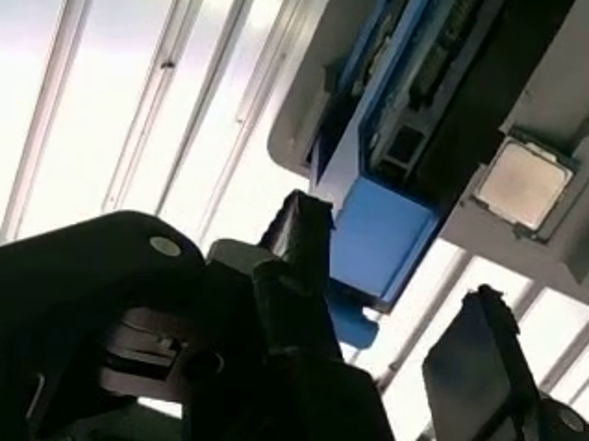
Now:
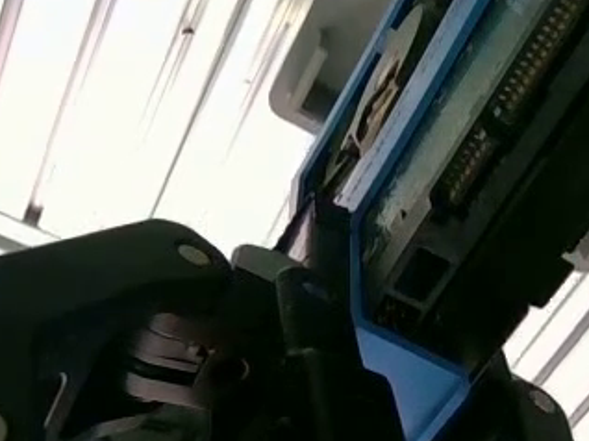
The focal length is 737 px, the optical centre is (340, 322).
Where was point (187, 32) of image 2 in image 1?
[167, 66]
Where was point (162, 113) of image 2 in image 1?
[140, 160]
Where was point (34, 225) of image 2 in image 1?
out of view
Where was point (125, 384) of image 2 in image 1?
on the gripper
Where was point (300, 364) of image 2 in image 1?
on the gripper
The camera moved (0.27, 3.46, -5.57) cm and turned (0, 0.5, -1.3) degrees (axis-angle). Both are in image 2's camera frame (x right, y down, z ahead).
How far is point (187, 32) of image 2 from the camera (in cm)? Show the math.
Match in image 1: (167, 66)
Lens distortion: small
Without the rotation = (167, 66) rotated by (0, -0.5, 1.3) degrees = (166, 62)
Disparity in y = 62 - 32 = 30 px
Pixels from centre = 62 - 322 = -260 px
Depth = (focal length * move down - pixels from centre * move ahead) / disparity = (737 * 3.46 - (-260) * (-5.57)) / 30 = (2550.02 - 1448.2) / 30 = 1101.82 / 30 = 36.7 cm
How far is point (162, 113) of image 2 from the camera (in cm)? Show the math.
Match in image 1: (140, 160)
Lens distortion: small
Without the rotation = (140, 160) rotated by (0, -0.5, 1.3) degrees = (137, 155)
Disparity in y = 155 - 113 = 42 px
Pixels from centre = 155 - 322 = -167 px
Depth = (focal length * move down - pixels from centre * move ahead) / disparity = (737 * 3.46 - (-167) * (-5.57)) / 42 = (2550.02 - 930.19) / 42 = 1619.83 / 42 = 38.6 cm
